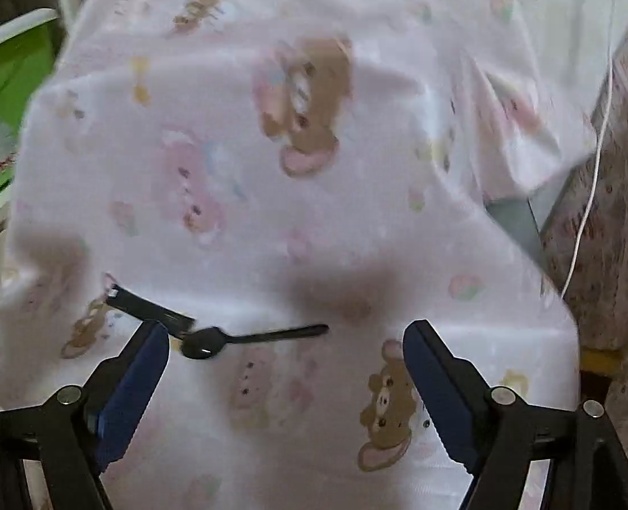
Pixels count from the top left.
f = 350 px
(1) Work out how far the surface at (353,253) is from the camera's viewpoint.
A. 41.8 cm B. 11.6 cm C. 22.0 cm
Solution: C
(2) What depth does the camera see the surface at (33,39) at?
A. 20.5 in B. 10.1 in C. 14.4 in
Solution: C
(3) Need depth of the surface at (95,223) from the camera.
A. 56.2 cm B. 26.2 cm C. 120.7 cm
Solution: B
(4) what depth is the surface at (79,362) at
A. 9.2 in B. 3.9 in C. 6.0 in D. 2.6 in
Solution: A
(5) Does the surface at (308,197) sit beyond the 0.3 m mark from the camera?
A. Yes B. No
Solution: B
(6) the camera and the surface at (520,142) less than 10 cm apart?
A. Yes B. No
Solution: B
